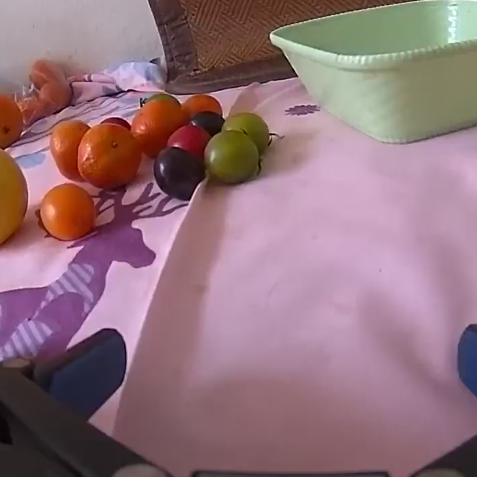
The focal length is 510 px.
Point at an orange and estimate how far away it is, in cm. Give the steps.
Pixel: (110, 155)
Edge pixels: (109, 123), (109, 189)
Span in pixels = 189 - 123 = 66 px
Physical span: about 3.9 cm
Depth = focal length * physical span / span in pixels = 510 * 3.9 / 66 = 30.1 cm
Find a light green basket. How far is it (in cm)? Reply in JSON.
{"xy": [424, 69], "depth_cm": 23.6}
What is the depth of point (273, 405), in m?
0.146
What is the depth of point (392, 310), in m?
0.169
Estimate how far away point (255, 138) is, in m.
0.282
